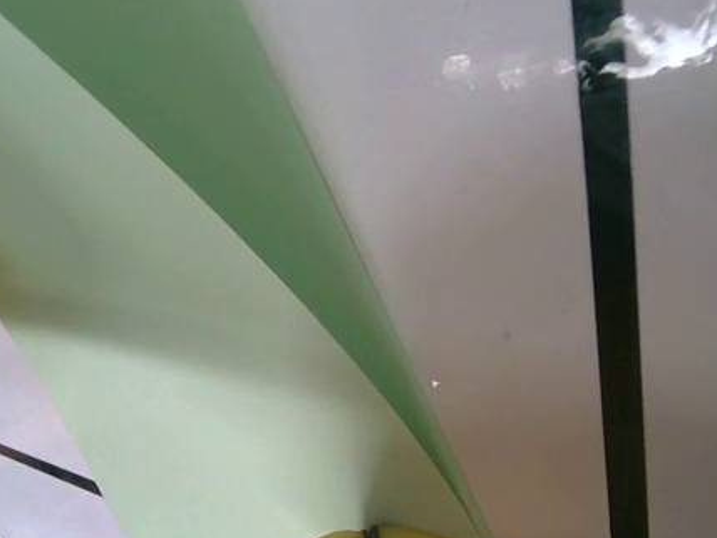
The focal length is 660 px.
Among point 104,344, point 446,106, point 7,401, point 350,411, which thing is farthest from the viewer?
point 7,401

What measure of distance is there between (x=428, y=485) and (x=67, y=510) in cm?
11.7

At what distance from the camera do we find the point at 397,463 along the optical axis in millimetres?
83

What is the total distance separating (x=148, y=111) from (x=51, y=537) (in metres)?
0.138

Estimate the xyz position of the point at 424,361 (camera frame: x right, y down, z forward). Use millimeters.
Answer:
(8, 11, 75)

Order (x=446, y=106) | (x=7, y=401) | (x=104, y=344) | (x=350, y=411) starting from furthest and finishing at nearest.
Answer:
(x=7, y=401), (x=104, y=344), (x=350, y=411), (x=446, y=106)

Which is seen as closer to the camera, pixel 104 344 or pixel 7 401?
pixel 104 344

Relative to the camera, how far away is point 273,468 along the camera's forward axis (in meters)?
0.100

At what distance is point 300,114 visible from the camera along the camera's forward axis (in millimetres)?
74

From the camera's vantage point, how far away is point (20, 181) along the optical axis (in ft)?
0.378

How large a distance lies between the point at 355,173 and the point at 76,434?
102 mm

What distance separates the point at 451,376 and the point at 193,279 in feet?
0.136

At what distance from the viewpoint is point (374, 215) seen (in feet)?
0.239

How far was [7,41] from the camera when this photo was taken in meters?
0.103

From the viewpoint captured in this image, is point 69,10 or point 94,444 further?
point 94,444

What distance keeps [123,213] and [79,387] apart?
0.160ft

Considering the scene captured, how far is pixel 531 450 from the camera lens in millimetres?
70

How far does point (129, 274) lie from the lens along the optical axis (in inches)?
4.13

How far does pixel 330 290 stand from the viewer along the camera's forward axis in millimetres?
80

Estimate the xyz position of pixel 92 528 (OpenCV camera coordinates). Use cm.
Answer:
(-6.4, 6.2, 15.4)

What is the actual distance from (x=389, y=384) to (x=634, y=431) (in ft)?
0.094

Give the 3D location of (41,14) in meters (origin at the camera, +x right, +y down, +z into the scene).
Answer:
(-0.045, -0.036, 0.095)

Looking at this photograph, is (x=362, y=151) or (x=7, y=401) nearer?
(x=362, y=151)
